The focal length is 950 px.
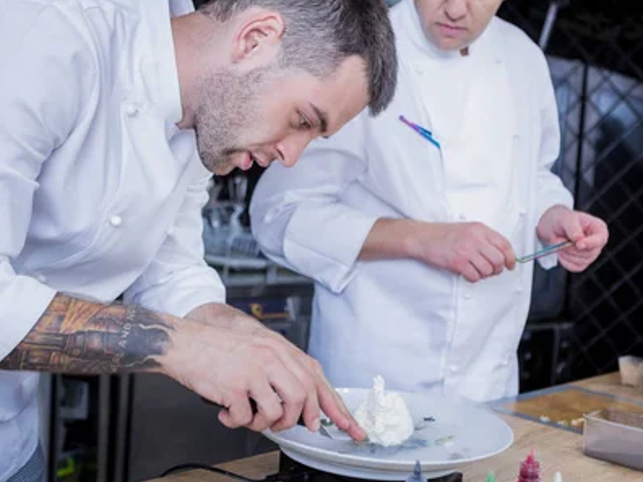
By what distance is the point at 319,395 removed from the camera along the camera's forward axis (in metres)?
1.17

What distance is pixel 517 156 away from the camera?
2.17m

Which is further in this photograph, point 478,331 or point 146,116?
point 478,331

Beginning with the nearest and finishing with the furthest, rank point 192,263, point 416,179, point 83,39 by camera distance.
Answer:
1. point 83,39
2. point 192,263
3. point 416,179

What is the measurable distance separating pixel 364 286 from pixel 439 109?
0.43 m

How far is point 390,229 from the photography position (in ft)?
6.55

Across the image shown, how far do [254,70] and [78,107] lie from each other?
238 millimetres

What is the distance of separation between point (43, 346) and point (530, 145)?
56.6 inches

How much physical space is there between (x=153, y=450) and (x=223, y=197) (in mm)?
1144

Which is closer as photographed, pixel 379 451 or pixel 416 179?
pixel 379 451

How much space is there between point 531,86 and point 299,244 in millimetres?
694

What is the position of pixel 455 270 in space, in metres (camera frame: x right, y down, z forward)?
(0.27, 0.06, 1.91)

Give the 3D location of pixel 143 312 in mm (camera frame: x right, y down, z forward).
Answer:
(-217, 87, 1152)

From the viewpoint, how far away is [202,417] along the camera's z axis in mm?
2895

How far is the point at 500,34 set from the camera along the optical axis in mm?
2267

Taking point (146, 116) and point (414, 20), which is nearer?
point (146, 116)

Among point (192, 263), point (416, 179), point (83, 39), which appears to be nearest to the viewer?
point (83, 39)

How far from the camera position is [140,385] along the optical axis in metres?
2.75

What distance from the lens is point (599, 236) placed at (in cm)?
202

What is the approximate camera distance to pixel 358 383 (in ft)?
6.80

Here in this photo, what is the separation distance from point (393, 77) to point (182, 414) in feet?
5.66

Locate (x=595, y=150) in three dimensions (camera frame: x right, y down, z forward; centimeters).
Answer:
(111, -37, 387)

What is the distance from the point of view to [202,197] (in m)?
1.66
